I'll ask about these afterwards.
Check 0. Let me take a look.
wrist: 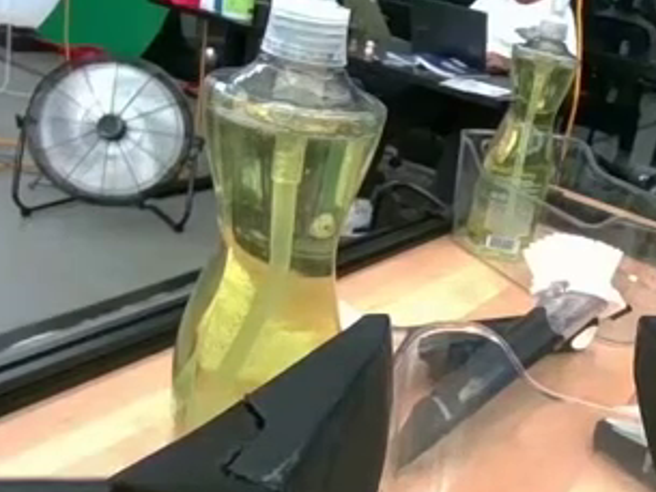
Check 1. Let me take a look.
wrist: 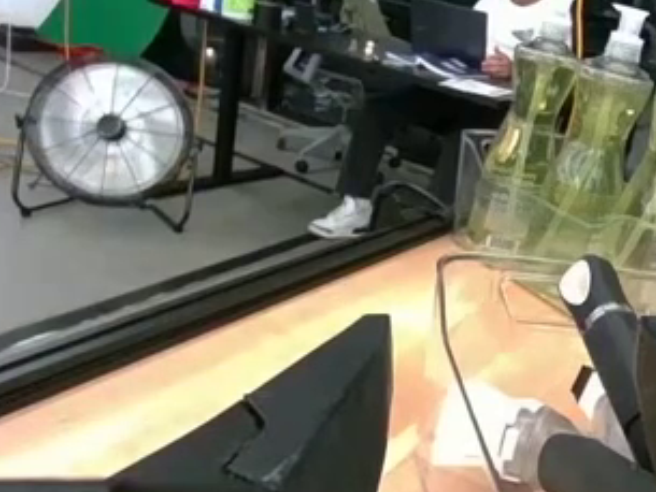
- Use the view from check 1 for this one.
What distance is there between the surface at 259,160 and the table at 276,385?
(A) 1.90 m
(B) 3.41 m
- (B)
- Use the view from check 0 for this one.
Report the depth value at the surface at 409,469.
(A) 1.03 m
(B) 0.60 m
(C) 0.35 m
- (C)
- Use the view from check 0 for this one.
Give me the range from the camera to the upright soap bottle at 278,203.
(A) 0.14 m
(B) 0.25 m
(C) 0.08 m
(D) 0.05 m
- (B)
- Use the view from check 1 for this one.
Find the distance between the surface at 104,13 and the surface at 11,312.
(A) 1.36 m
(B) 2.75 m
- (B)
